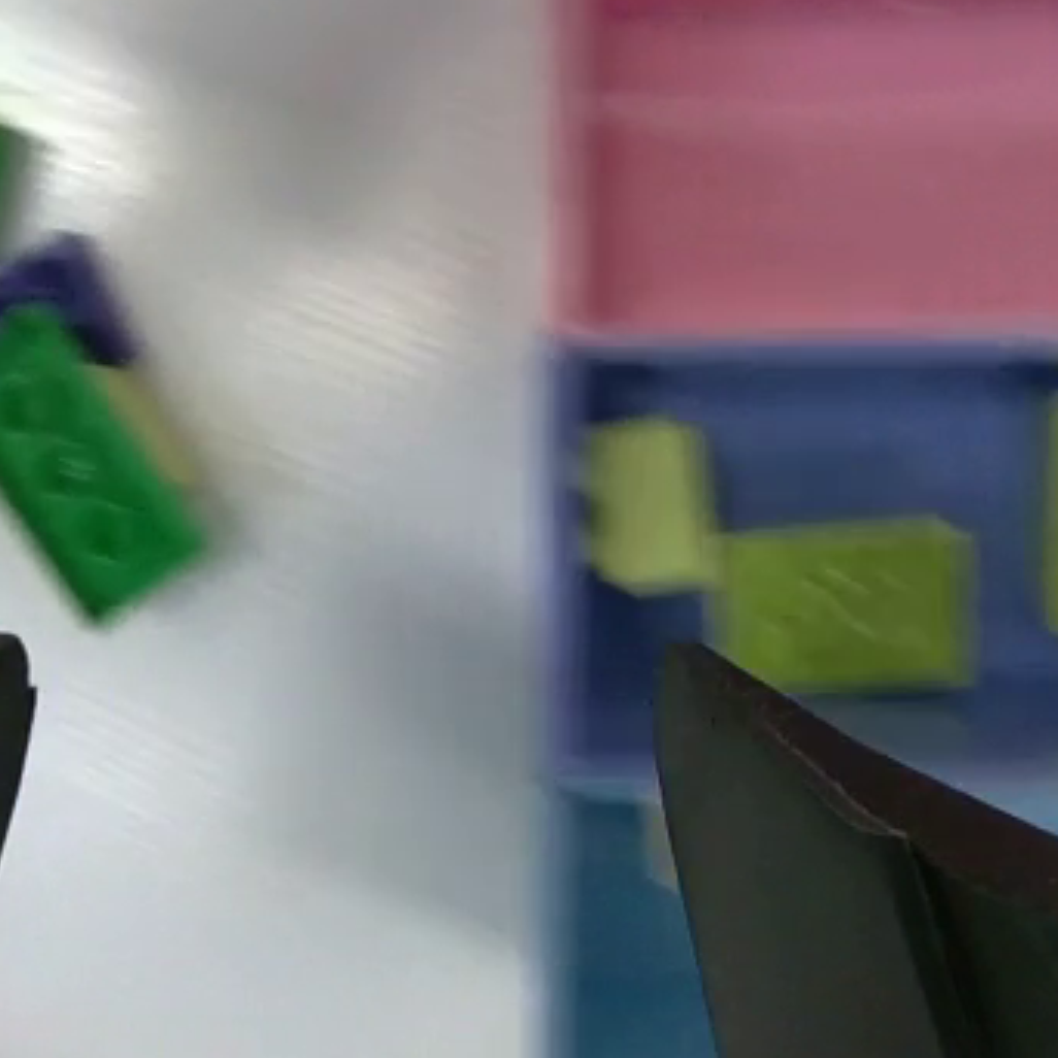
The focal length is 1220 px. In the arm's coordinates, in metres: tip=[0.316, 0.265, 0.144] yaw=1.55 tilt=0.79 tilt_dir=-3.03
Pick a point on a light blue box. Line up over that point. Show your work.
Light blue box: pixel (641, 1016)
Spot straight below the gripper: (437, 544)
Error right in the image ≈ 0.047 m
Error up in the image ≈ -0.103 m
Image right, in the arm's axes = (cos(yaw), sin(yaw)) = (cos(1.55), sin(1.55)) = (0.021, 1.000)
Image up, in the arm's axes = (-sin(yaw), cos(yaw)) = (-1.000, 0.021)
Move = error right × image right + error up × image up = 0.047 × (0.021, 1.000) + (-0.103) × (-1.000, 0.021) = (0.104, 0.045) m
Target = tip + move = (0.316, 0.265) + (0.104, 0.045) = (0.420, 0.310) m
Distance to move = √(0.104² + 0.045²) = 0.113 m
Lined up before the move (within 0.02 m)? 0.113 ≥ 0.02, so no
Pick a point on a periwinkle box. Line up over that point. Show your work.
Periwinkle box: pixel (914, 412)
Spot straight below the gripper: (437, 544)
Error right in the image ≈ 0.102 m
Error up in the image ≈ 0.030 m
Image right, in the arm's axes = (cos(yaw), sin(yaw)) = (cos(1.55), sin(1.55)) = (0.021, 1.000)
Image up, in the arm's axes = (-sin(yaw), cos(yaw)) = (-1.000, 0.021)
Move = error right × image right + error up × image up = 0.102 × (0.021, 1.000) + 0.030 × (-1.000, 0.021) = (-0.028, 0.103) m
Target = tip + move = (0.316, 0.265) + (-0.028, 0.103) = (0.288, 0.368) m
Distance to move = √((-0.028)² + 0.103²) = 0.107 m
Lined up before the move (within 0.02 m)? 0.107 ≥ 0.02, so no
